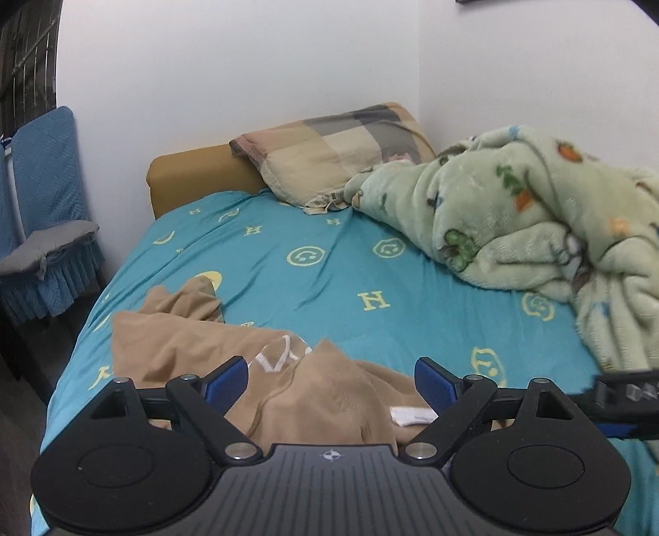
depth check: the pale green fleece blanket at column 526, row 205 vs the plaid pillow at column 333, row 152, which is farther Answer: The plaid pillow
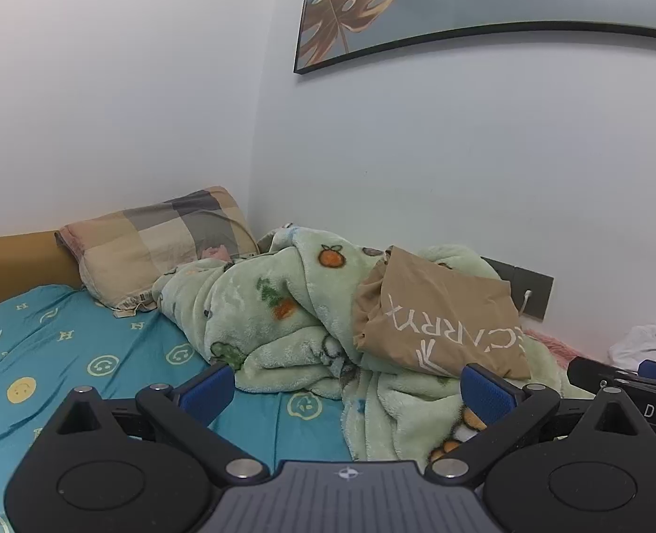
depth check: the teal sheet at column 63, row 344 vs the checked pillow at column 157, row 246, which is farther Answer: The checked pillow
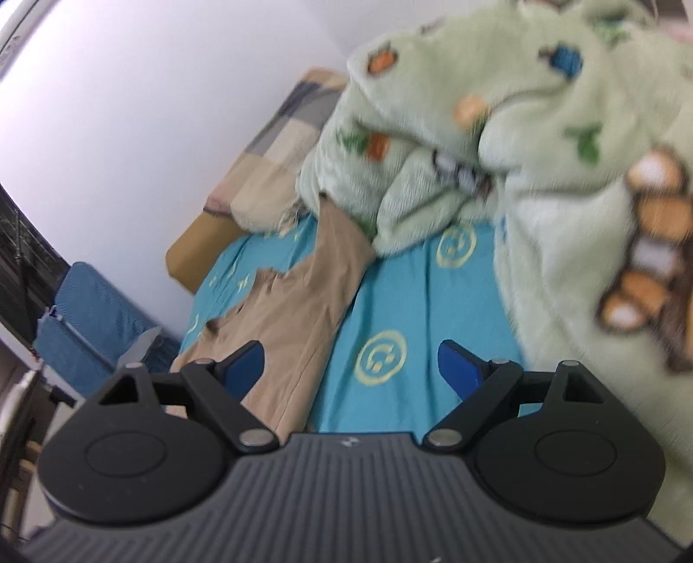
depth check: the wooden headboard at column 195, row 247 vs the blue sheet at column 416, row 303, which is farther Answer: The wooden headboard
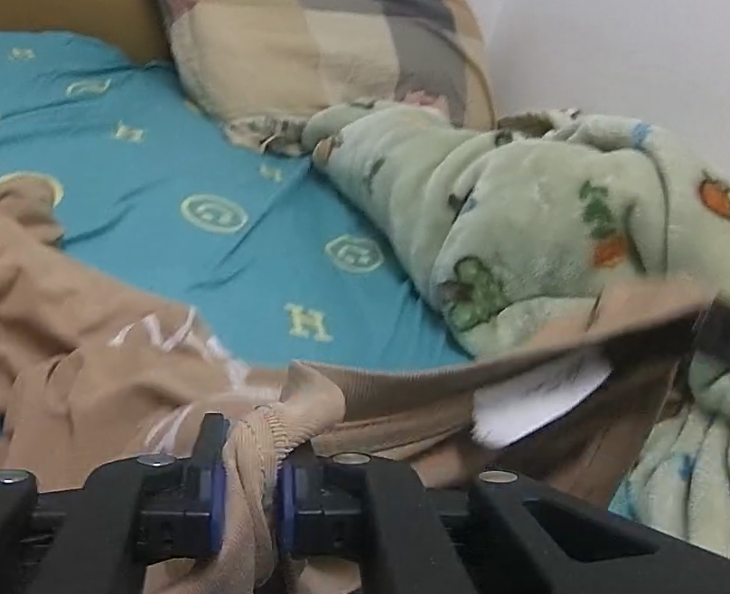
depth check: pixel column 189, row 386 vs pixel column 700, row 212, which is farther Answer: Pixel column 700, row 212
